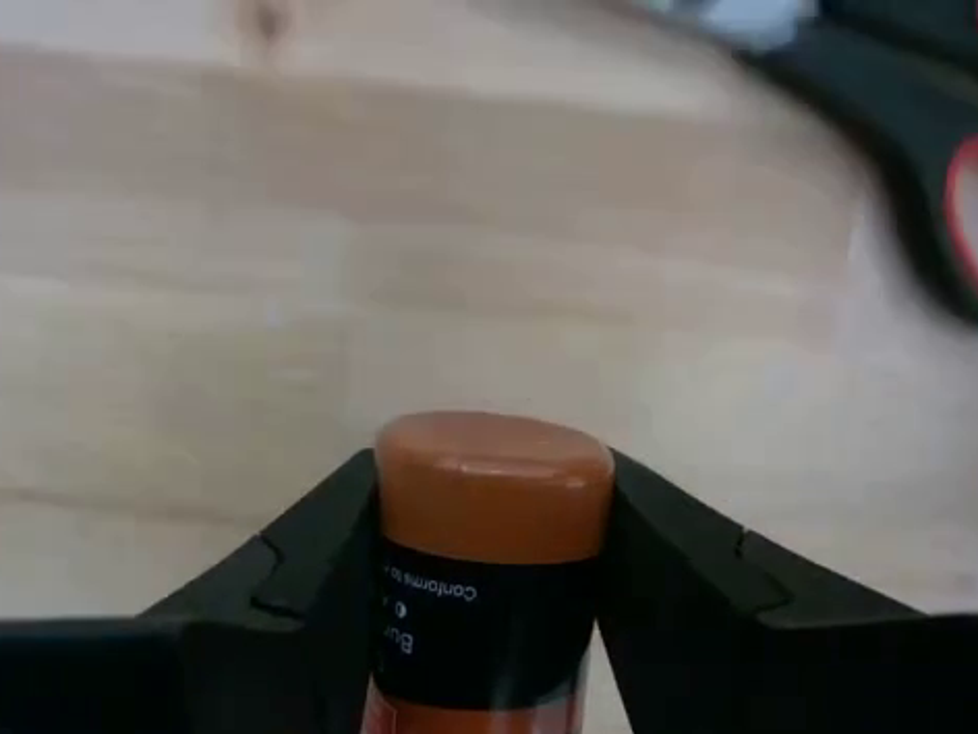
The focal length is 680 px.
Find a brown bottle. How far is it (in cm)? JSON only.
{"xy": [492, 544], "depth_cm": 8.4}
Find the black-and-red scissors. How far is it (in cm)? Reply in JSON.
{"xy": [952, 144], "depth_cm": 13.6}
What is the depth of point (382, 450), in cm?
9.3
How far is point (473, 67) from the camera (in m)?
0.138
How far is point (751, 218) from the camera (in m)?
0.143
